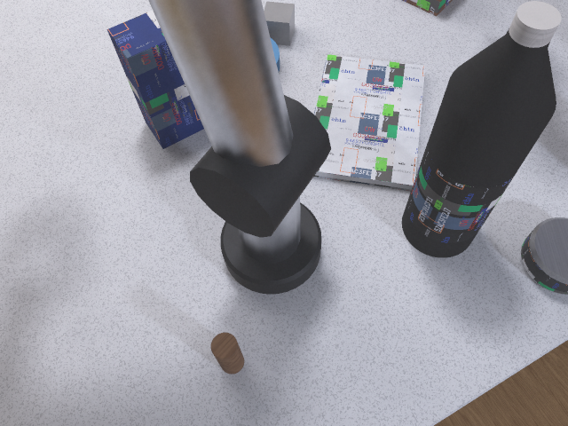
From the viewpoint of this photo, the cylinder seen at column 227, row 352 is 48.9 cm away.
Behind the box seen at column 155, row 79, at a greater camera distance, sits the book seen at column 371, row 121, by 9.4 cm.
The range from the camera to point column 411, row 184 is 64.0 cm.
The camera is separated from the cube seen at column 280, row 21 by 75.6 cm.
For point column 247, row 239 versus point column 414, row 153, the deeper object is point column 414, row 153.
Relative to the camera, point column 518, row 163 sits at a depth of 44.8 cm.
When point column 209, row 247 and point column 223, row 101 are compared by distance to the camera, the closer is point column 223, row 101.
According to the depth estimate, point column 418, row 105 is 70.5 cm from the camera.
